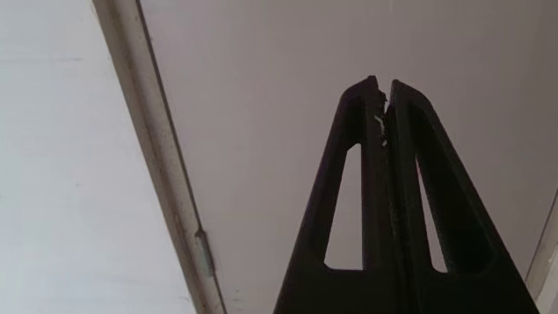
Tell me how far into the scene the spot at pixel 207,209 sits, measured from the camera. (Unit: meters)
0.820 m

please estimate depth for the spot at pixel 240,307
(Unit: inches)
39.1 in

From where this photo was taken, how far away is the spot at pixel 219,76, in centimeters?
65.7 cm

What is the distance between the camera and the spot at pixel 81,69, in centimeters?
62.4 cm

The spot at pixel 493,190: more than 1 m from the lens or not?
No

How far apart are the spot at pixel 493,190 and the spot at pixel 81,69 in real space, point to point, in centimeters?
53.6 cm

